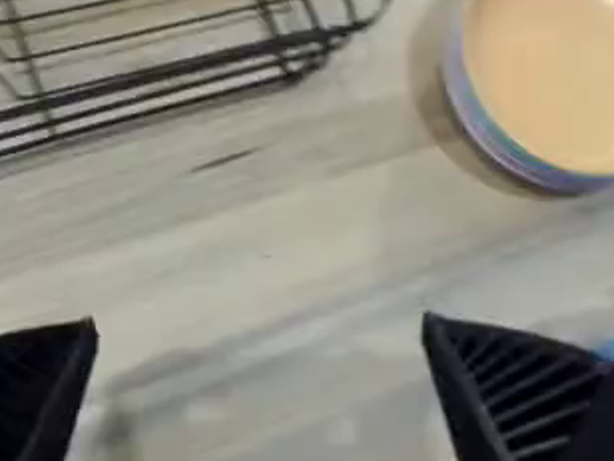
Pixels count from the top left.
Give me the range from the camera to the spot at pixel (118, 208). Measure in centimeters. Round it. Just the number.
45
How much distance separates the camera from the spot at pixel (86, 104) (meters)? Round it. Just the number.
0.47
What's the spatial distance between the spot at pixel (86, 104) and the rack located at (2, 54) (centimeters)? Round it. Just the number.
6
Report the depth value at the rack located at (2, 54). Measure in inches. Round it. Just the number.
18
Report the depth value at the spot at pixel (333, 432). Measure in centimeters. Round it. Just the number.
45
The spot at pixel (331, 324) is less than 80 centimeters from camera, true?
Yes.
